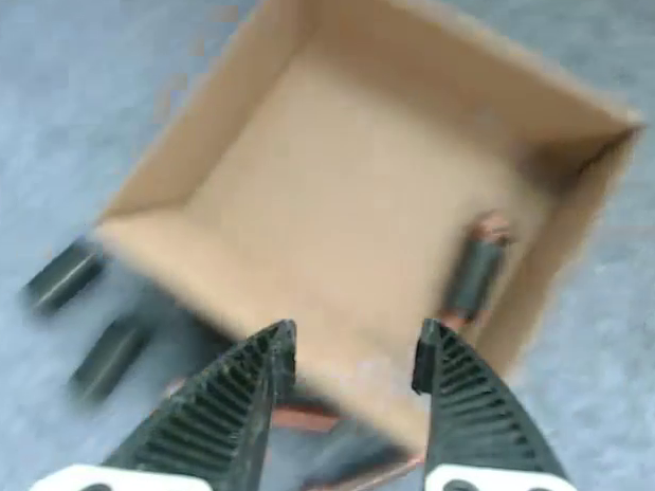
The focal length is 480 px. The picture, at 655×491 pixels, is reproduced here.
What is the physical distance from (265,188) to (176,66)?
8.3 centimetres

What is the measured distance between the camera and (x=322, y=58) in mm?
239

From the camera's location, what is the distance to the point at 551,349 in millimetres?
211

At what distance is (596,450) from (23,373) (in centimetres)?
25.6

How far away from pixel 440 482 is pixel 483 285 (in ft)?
0.46

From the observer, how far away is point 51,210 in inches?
9.22

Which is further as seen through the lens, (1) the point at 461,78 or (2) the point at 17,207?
(2) the point at 17,207

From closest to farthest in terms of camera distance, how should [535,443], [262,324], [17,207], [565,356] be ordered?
1. [535,443]
2. [262,324]
3. [565,356]
4. [17,207]

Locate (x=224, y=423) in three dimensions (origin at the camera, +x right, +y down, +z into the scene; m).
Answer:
(-0.019, 0.033, 0.090)

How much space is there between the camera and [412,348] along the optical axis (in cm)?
21.2

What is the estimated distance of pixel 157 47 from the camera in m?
0.25

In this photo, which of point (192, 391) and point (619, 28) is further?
point (619, 28)

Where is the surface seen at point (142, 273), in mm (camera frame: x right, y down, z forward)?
(-87, 13, 227)

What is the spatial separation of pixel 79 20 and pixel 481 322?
0.26 metres

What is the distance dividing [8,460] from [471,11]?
1.008 ft

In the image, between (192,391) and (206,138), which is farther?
(206,138)

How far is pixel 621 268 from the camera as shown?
216 mm

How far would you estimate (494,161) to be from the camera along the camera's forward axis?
0.23 meters

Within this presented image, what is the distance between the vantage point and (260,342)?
0.376 feet

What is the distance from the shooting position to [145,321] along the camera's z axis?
0.22 m

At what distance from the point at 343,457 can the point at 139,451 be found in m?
0.14

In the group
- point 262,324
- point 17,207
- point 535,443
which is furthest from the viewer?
point 17,207

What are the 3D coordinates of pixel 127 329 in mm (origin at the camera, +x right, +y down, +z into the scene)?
(-87, 37, 210)
